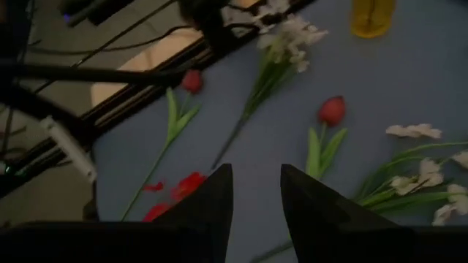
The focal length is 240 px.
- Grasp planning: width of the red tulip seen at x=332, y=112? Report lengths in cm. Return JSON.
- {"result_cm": 3.4}
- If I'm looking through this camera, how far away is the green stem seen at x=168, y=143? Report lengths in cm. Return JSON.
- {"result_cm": 44.7}
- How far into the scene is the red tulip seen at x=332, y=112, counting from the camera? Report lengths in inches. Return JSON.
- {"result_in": 13.4}
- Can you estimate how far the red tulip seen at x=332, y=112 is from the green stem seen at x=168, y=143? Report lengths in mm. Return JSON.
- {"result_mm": 290}
